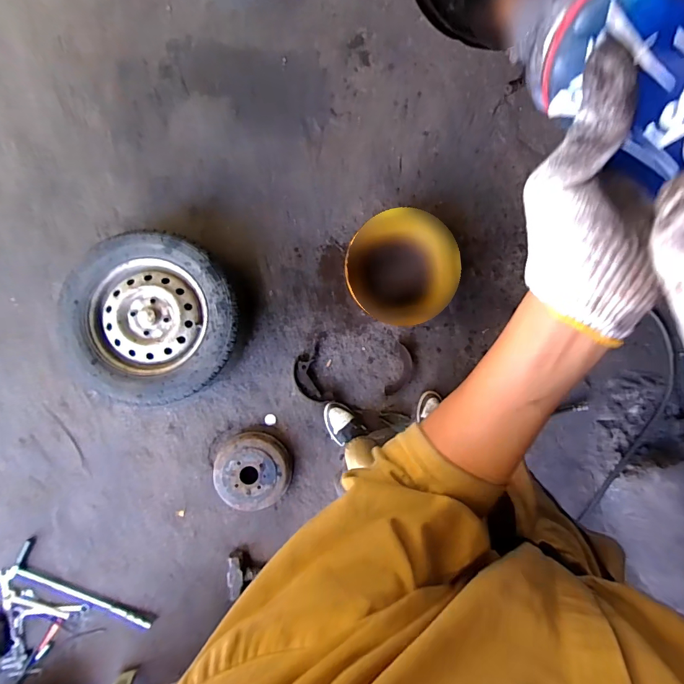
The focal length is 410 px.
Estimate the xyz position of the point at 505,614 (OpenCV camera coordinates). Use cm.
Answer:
(9.8, 16.3, 23.6)

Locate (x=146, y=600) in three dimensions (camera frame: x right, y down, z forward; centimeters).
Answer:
(-64.1, 85.0, 137.1)

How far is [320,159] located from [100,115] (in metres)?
0.784

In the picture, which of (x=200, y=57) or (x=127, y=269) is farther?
(x=200, y=57)

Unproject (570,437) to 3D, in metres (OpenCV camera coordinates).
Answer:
(0.835, 0.349, 1.437)

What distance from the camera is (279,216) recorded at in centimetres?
149.2

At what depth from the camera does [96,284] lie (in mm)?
1317

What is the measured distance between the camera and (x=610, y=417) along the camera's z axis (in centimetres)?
141.2

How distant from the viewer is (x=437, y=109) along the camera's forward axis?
4.881 feet

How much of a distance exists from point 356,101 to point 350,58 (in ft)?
0.484

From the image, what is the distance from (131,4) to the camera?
1.503m

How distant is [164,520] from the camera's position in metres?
1.413

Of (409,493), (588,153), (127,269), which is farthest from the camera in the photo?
(127,269)

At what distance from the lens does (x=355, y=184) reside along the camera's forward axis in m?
1.484

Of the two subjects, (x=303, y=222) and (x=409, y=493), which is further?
(x=303, y=222)

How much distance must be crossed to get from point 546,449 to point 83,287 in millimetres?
1624

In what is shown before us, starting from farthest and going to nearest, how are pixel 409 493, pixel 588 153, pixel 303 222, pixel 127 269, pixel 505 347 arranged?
pixel 303 222 > pixel 127 269 > pixel 409 493 > pixel 505 347 > pixel 588 153

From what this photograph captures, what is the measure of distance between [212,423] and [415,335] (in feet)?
2.548

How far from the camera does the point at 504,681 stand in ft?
0.648

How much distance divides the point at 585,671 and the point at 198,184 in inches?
64.12

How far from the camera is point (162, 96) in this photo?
1.516 meters

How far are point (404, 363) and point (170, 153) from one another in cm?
113.1

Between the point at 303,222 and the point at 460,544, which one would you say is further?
the point at 303,222
